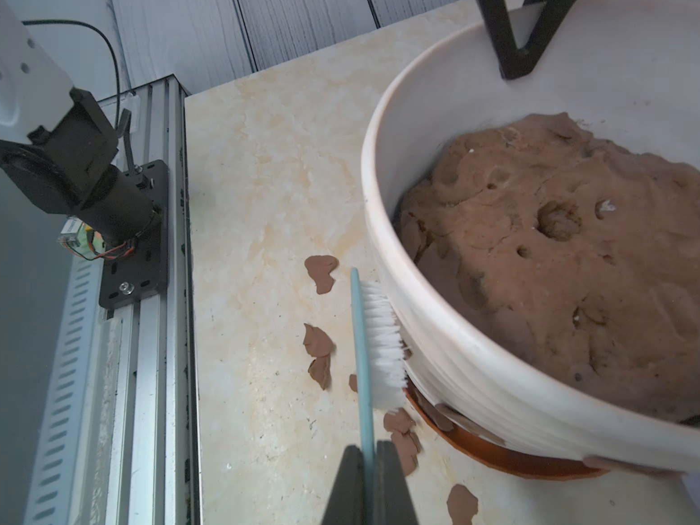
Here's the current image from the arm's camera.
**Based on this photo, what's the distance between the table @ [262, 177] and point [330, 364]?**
24.3 centimetres.

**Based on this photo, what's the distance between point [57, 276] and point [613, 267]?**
51.8 centimetres.

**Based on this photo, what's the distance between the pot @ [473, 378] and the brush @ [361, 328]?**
4.1 centimetres.

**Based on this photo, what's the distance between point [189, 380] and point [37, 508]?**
13.9 centimetres.

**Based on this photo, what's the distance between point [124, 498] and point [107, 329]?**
15.3 centimetres.

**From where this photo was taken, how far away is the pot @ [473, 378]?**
9.3 centimetres.

